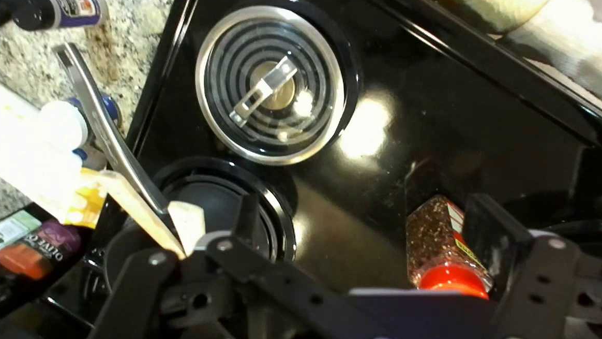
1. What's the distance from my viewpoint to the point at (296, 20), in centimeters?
39 centimeters or so.
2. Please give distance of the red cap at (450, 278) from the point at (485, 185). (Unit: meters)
0.15 meters or so.
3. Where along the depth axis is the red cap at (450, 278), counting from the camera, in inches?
Looks like 13 inches.
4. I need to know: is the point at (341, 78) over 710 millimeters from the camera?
no
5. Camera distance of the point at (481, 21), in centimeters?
It's about 45 centimeters away.
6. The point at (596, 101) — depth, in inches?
The camera is 18 inches from the point at (596, 101).
